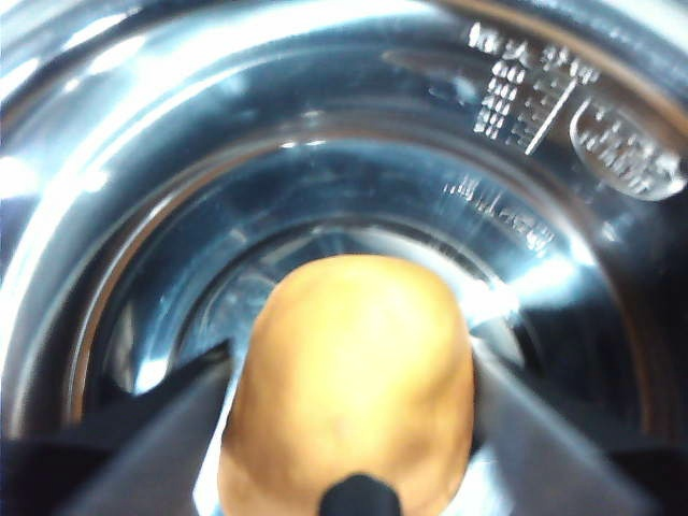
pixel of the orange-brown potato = [350, 364]
